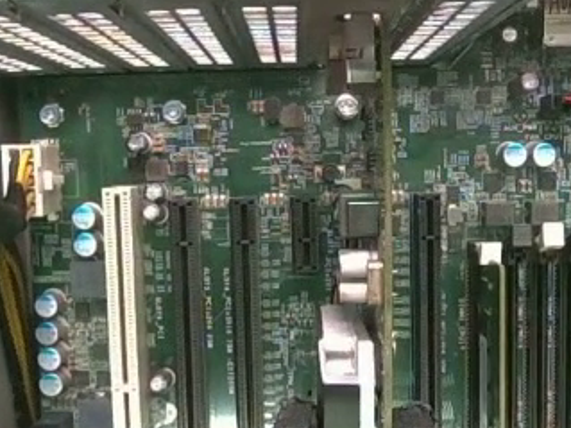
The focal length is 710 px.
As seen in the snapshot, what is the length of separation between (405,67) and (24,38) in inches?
4.92

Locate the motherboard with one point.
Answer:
(265, 135)

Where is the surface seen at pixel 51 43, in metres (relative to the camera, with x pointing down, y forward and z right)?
(-0.044, 0.181, -0.060)

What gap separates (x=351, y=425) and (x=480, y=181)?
12.9cm

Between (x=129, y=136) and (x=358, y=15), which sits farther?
(x=129, y=136)

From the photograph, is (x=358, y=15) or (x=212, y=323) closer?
(x=358, y=15)

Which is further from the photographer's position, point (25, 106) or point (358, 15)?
point (25, 106)

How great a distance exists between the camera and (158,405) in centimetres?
24.7

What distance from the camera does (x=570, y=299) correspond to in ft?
0.784

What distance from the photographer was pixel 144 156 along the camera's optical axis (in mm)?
244

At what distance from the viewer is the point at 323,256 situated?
0.244m

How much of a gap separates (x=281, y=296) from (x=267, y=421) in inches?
1.77

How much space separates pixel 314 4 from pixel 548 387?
16.7 centimetres

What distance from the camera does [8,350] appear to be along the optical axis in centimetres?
23.9

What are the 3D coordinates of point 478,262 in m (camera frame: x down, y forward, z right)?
(0.016, 0.229, 0.063)

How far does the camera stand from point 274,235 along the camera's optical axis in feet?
0.803

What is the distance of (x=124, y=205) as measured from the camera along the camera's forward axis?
0.231 m

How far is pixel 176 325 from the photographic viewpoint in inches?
9.68
